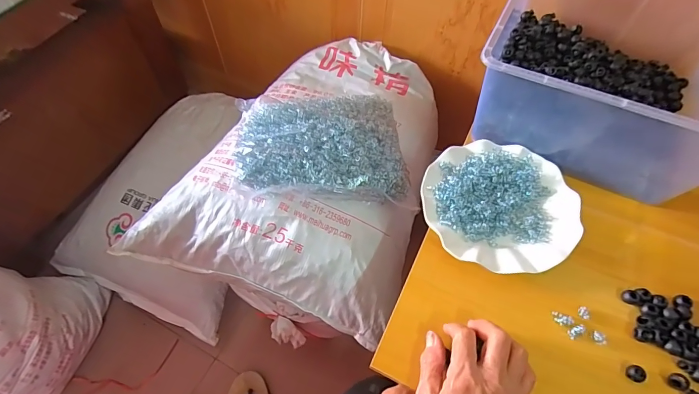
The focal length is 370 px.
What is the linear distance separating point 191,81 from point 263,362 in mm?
878

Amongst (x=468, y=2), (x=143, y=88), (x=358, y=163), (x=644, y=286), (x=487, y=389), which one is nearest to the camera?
(x=487, y=389)

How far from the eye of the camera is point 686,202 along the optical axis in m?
0.522

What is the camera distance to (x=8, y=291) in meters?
0.617

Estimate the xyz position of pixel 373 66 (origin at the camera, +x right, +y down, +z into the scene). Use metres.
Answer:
(0.047, -0.261, 0.753)

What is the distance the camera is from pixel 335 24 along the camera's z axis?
2.719 ft

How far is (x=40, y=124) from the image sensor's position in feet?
2.775

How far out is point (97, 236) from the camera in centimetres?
79.2

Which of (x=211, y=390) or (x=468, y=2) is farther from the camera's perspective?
(x=211, y=390)

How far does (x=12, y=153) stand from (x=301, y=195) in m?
0.753

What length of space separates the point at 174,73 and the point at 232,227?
81.0cm

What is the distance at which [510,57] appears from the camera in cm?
55.1

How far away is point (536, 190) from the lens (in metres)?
0.480

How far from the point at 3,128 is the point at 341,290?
31.32 inches

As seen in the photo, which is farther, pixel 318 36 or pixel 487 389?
pixel 318 36

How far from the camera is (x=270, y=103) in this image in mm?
601

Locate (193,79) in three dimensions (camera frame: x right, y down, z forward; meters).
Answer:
(-0.498, -0.372, 1.166)

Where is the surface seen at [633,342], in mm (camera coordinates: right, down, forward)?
(292, 151, 394)

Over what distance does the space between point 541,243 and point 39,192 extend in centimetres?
118.4

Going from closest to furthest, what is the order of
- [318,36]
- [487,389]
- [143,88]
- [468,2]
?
[487,389]
[468,2]
[318,36]
[143,88]

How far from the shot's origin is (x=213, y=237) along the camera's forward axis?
547mm

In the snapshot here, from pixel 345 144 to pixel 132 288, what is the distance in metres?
0.606

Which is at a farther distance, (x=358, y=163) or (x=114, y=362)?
(x=114, y=362)
